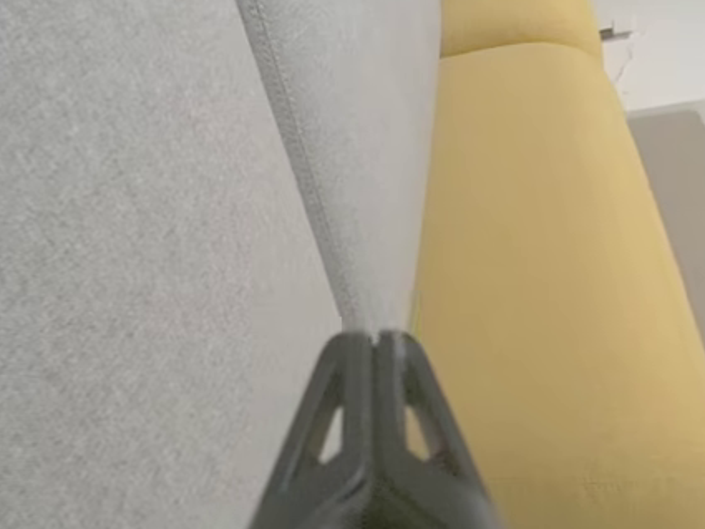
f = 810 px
Q1. Seen from the camera, which is farther off, the spot at pixel (52, 352) or the spot at pixel (402, 173)?
A1. The spot at pixel (402, 173).

Q2. camera to the spot at pixel (37, 269) distance pls
A rough figure will do.
A2. About 21 centimetres.

Q3. Need depth of the spot at pixel (583, 282) from the camera. A rough figure will do.
A3. About 96 centimetres.

Q4. Looking at this photo, what's the depth of the spot at pixel (656, 178)? A rough figure will do.
A4. About 172 centimetres.

Q5. Depth comparison between the spot at pixel (574, 209) and the spot at pixel (4, 436): which is farther?
A5. The spot at pixel (574, 209).

Q6. Distance between the spot at pixel (52, 352) and the spot at pixel (402, 173) please
A rough figure will do.
A6. About 65 centimetres.

Q7. The spot at pixel (4, 436) to the spot at pixel (574, 209), how far? A rough figure will do.
A7. About 99 centimetres.

Q8. If you stretched a string from the spot at pixel (656, 178) straight to the spot at pixel (37, 269), how long would it be? A rough figure will do.
A8. About 169 centimetres.

